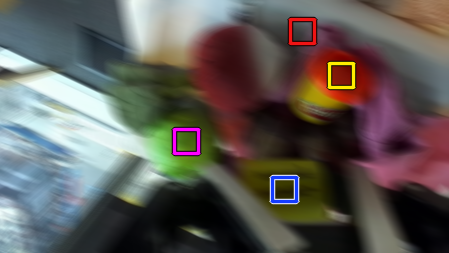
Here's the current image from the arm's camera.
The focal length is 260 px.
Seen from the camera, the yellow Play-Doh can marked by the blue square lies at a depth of 0.131 m.
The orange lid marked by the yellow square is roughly 0.050 m across.
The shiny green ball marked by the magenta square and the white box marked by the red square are 0.149 m apart.
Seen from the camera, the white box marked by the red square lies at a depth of 0.230 m.
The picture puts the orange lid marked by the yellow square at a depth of 0.210 m.
